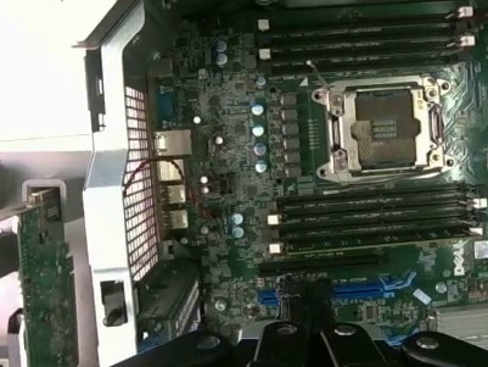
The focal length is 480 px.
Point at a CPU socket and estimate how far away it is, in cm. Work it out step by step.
Position in the image: (383, 131)
Edges: (327, 132), (441, 125)
Span in the image = sqrt((441 - 327)^2 + (132 - 125)^2) = 114 px
Physical span ≈ 8.4 cm
Distance from the camera = focal length * physical span / span in the image = 480 * 8.4 / 114 = 35.4 cm
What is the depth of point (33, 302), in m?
0.296
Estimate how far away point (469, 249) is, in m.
0.355
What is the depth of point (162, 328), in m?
0.244
